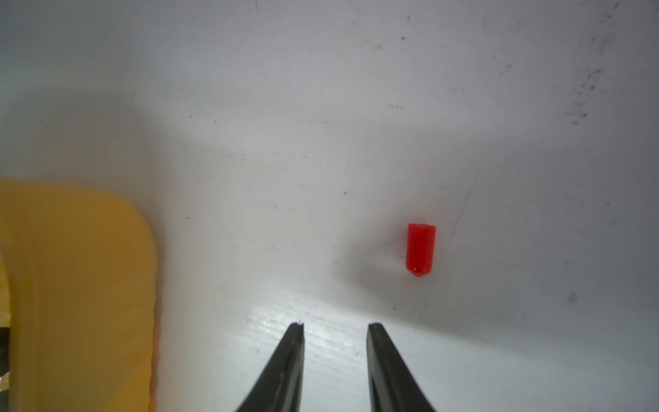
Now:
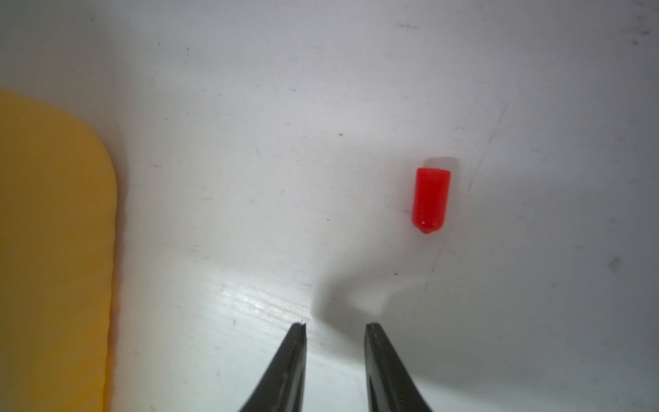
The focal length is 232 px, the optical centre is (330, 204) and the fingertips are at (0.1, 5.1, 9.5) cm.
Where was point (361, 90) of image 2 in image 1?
[360, 157]
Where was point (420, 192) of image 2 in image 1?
[411, 243]
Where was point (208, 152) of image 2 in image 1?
[233, 207]
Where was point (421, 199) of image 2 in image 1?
[412, 249]
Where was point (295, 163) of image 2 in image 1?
[307, 216]
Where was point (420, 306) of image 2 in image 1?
[416, 335]
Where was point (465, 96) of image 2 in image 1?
[445, 164]
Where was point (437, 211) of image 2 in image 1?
[426, 259]
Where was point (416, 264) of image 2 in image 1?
[411, 301]
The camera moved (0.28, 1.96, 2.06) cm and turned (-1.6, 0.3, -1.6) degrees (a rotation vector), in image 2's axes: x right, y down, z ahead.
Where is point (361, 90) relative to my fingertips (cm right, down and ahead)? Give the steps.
In image 1: (360, 157)
Lens distortion: small
With the camera's turn undone = (360, 157) rotated by (1.6, -0.3, 1.6) degrees = (360, 151)
Disparity in y = 151 − 90 = 61 px
Pixels from centre = 151 − 204 = -53 px
Depth = (focal length × move down − pixels from centre × move ahead) ÷ disparity = (232 × 1.96 − (-53) × 2.06) ÷ 61 = (454.72 − (-109.18)) ÷ 61 = 563.9 ÷ 61 = 9.2 cm
Right of the camera ≈ 1.2 cm
Down from the camera ≈ -4.3 cm
Offset = (right, down, depth) − fingertips = (1.2, -4.3, 9.2) − (0.1, 5.1, 9.5) = (1.1, -9.4, -0.3) cm
Is that point where the fingertips would close? no
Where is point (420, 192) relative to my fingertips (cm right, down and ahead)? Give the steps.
In image 1: (411, 243)
Lens distortion: small, but non-square pixels can throw off triangulation
Depth ≈ 9.0 cm
Right of the camera = (x − centre x) × depth ÷ focal length = (420 − 330) × 9.0 ÷ 232 = 3.5 cm
Down from the camera = (y − centre y) × depth ÷ focal length = (192 − 204) × 9.0 ÷ 232 = -0.5 cm
Offset = (right, down, depth) − fingertips = (3.5, -0.5, 9.0) − (0.1, 5.1, 9.5) = (3.4, -5.6, -0.5) cm
Is that point where the fingertips would close? no
